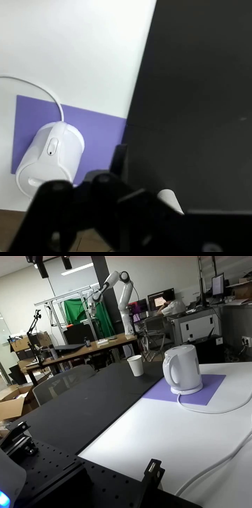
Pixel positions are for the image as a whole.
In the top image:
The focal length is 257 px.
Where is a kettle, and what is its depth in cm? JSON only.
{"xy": [44, 171], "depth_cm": 54.8}
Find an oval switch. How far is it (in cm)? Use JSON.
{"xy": [52, 146], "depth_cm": 54.3}
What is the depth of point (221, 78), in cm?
68.6
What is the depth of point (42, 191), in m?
0.10
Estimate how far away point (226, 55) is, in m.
0.66
